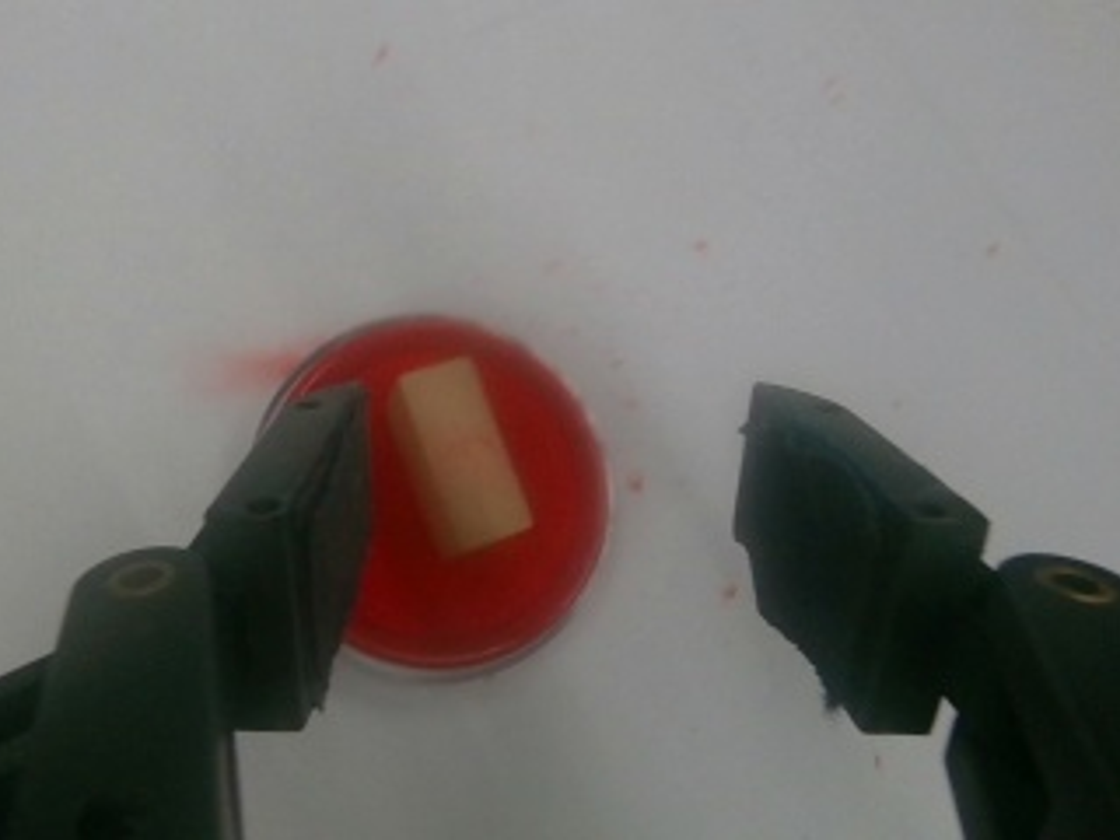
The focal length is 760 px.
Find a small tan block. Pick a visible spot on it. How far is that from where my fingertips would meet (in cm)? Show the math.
Where the fingertips would meet: pixel (555, 463), depth ≈ 11.2 cm
Small tan block: pixel (456, 456), depth ≈ 13.7 cm
Ahead = object depth - fingertip depth = 13.7 - 11.2 = 2.5 cm
Right of the fingertips ≈ -1.6 cm
Down from the fingertips ≈ 0.0 cm
Straight-line distance = √(ahead² + right² + down²) = √(2.5² + (-1.6)² + 0.0²) = 3.0 cm
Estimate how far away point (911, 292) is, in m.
0.224
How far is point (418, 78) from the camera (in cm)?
19.3
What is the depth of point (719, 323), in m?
0.203
